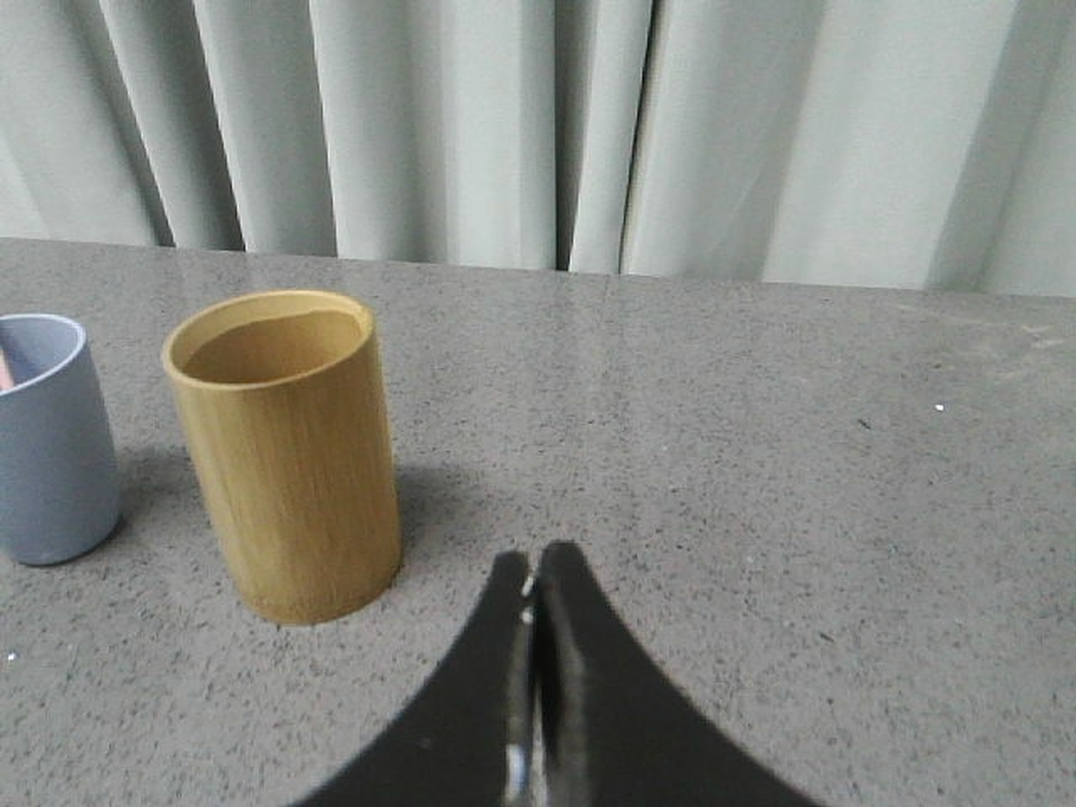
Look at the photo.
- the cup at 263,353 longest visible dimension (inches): 5.7
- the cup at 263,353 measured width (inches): 3.0
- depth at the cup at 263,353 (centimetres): 36.6
